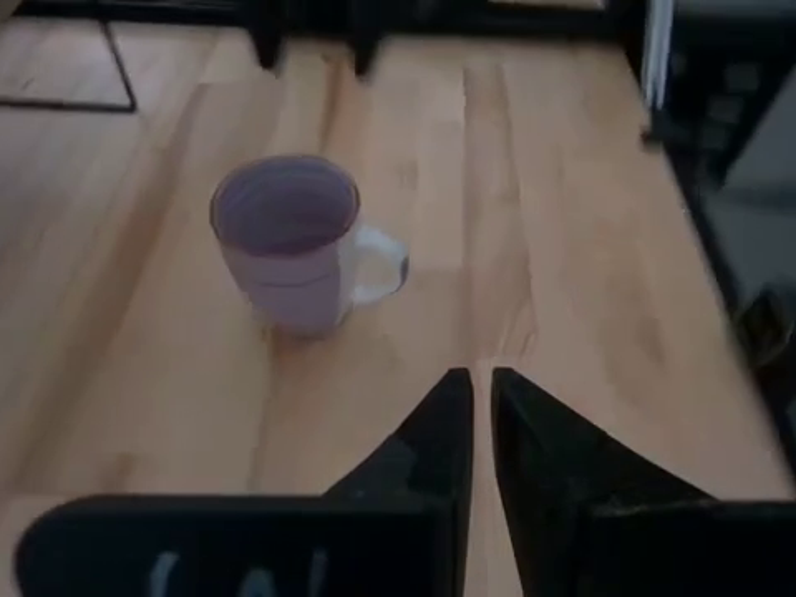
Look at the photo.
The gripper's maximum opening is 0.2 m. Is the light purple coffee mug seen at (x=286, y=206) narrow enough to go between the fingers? Yes
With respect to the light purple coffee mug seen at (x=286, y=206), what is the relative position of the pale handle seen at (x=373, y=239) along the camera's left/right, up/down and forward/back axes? Right 0.060 m, then down 0.025 m, then back 0.025 m
